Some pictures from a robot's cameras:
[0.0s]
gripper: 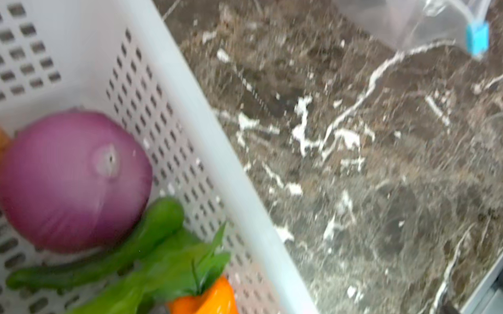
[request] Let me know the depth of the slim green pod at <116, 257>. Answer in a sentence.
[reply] The distance from the camera to the slim green pod at <116, 257> comes out to 220 millimetres.
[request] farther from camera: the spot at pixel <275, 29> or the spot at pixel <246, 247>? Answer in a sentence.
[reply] Given the spot at pixel <275, 29> and the spot at pixel <246, 247>, the farther one from the lens is the spot at pixel <275, 29>.
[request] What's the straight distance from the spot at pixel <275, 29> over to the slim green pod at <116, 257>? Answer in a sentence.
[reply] A string stretched from the spot at pixel <275, 29> to the slim green pod at <116, 257> would measure 213 millimetres.
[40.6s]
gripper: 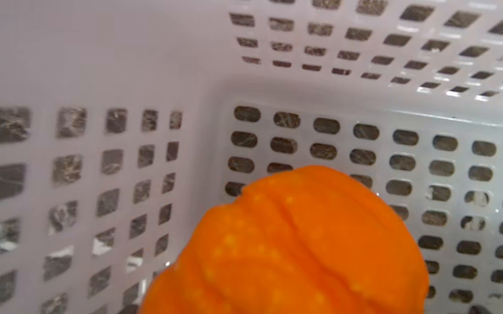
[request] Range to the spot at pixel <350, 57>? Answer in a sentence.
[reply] The spot at pixel <350, 57> has a depth from the camera of 105 millimetres.
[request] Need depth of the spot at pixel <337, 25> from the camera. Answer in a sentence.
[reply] The spot at pixel <337, 25> has a depth from the camera of 85 millimetres.
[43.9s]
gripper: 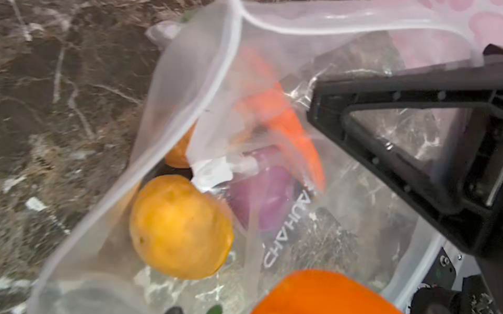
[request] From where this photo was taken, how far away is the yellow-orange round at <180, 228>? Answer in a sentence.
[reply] In this image, the depth of the yellow-orange round at <180, 228> is roughly 241 millimetres.
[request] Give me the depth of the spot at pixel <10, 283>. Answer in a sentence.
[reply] The spot at pixel <10, 283> is at a depth of 260 millimetres.
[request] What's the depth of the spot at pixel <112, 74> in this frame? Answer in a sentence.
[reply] The camera sees the spot at pixel <112, 74> at a depth of 306 millimetres.
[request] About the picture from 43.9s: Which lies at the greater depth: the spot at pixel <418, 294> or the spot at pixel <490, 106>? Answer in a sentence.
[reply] Comparing the spot at pixel <418, 294> with the spot at pixel <490, 106>, the object at greater depth is the spot at pixel <418, 294>.
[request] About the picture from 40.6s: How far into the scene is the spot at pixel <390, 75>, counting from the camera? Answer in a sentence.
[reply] The picture puts the spot at pixel <390, 75> at a depth of 111 millimetres.
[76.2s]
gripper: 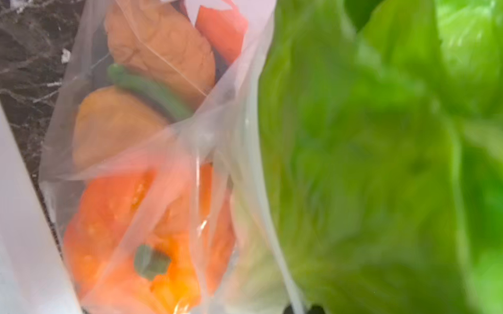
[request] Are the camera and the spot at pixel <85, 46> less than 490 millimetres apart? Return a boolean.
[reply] True
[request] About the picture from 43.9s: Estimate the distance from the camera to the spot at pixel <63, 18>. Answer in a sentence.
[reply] From the lens, the spot at pixel <63, 18> is about 295 millimetres away.
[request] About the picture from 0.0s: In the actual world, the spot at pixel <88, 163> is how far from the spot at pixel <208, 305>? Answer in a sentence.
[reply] The distance separating the spot at pixel <88, 163> and the spot at pixel <208, 305> is roughly 91 millimetres.
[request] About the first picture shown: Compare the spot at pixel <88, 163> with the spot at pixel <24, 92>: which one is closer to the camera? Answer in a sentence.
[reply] Looking at the spot at pixel <88, 163> and the spot at pixel <24, 92>, the camera sits closer to the spot at pixel <88, 163>.
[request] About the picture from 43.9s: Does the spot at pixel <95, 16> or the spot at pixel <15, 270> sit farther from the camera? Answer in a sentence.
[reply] Looking at the spot at pixel <95, 16> and the spot at pixel <15, 270>, the one further back is the spot at pixel <95, 16>.
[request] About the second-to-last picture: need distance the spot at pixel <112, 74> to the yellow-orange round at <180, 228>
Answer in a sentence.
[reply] The distance separating the spot at pixel <112, 74> and the yellow-orange round at <180, 228> is roughly 143 millimetres.
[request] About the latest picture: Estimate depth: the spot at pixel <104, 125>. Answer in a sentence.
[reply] The z-distance from the camera to the spot at pixel <104, 125> is 218 millimetres.
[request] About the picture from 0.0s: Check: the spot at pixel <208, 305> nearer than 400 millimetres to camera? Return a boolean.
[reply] True
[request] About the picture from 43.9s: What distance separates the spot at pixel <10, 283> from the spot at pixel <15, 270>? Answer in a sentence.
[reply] From the spot at pixel <10, 283> to the spot at pixel <15, 270> it is 7 millimetres.
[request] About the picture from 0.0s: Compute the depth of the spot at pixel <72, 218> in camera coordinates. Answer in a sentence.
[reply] Relative to the camera, the spot at pixel <72, 218> sits at a depth of 193 millimetres.
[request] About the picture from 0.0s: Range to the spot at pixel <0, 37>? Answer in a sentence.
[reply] The spot at pixel <0, 37> appears at a camera distance of 205 millimetres.
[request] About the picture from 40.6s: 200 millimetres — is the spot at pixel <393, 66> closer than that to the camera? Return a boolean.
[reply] True
